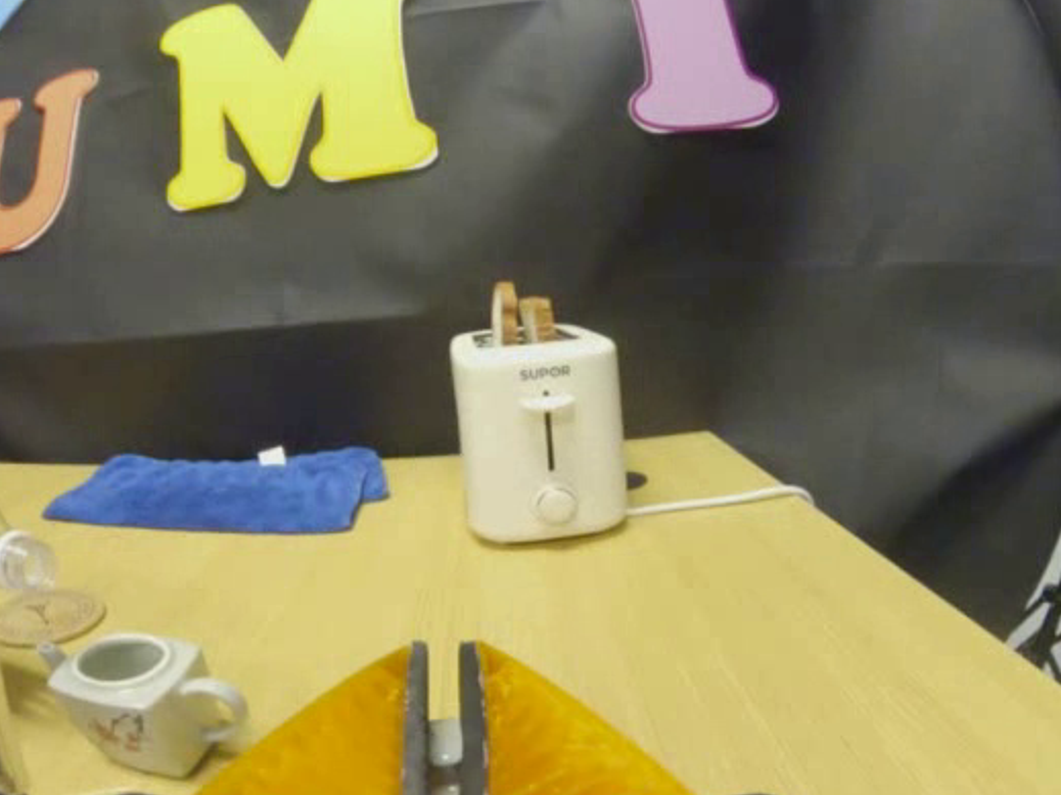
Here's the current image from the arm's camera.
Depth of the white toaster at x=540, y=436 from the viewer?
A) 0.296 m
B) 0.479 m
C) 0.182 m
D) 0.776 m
B) 0.479 m
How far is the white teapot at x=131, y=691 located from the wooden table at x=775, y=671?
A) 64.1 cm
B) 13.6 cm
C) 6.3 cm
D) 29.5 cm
D) 29.5 cm
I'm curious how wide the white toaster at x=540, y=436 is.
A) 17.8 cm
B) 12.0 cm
B) 12.0 cm
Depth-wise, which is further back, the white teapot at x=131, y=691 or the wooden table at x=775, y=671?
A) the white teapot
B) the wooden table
B) the wooden table
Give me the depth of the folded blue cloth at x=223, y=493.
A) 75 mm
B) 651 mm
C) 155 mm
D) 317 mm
B) 651 mm
